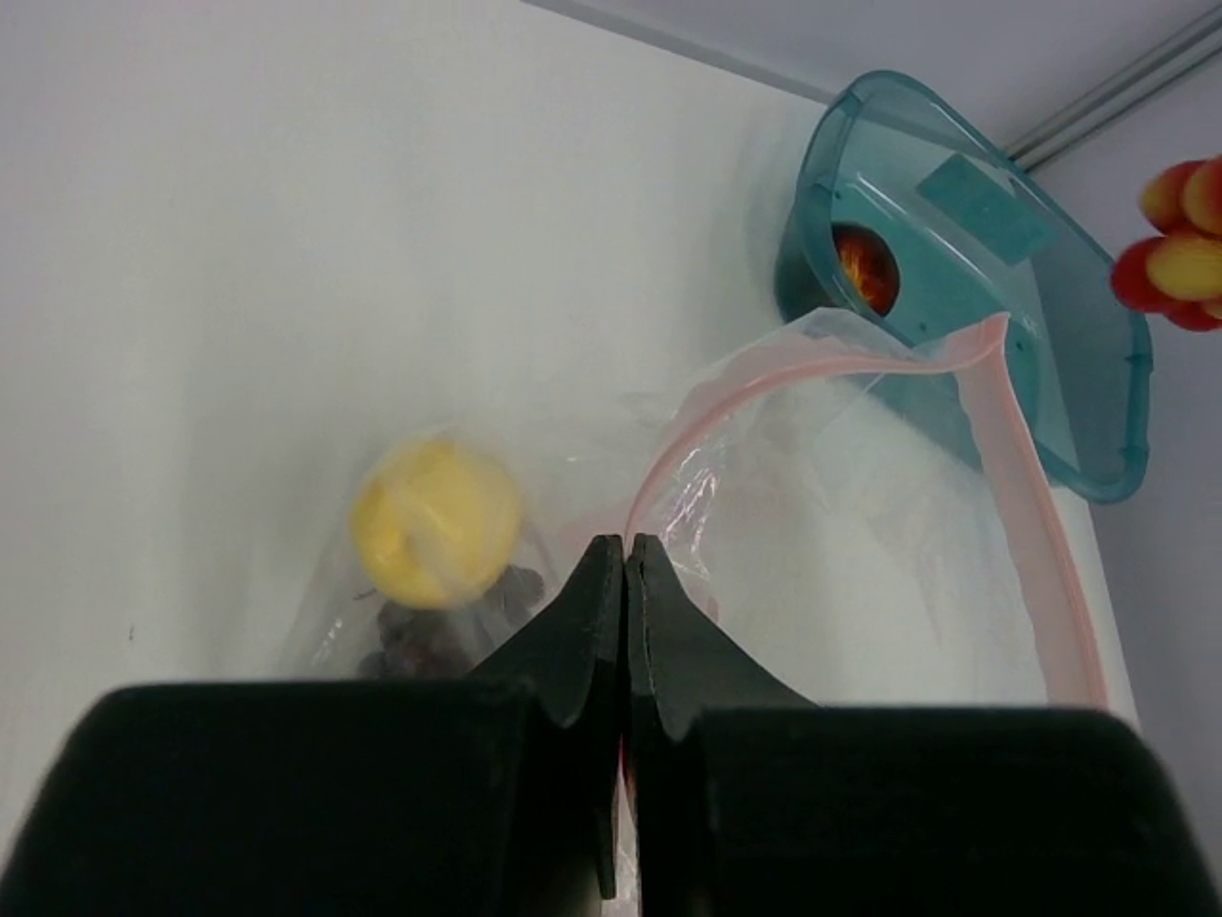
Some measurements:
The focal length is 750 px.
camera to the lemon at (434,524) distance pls about 30.3 centimeters
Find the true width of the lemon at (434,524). about 6.9 centimeters
